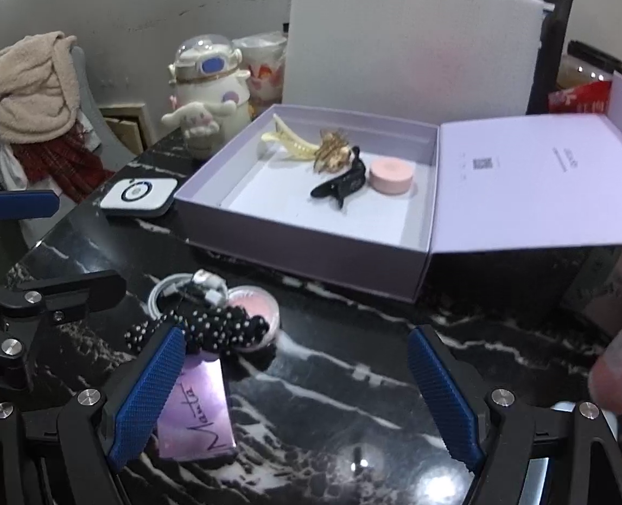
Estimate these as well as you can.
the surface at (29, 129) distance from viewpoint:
61.1 centimeters
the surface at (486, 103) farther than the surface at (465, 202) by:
8.7 centimeters
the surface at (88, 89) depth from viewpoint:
78.0 centimeters
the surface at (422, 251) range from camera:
22.2 centimeters
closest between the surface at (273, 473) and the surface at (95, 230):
the surface at (273, 473)
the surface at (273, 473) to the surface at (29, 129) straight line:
96.4 centimeters
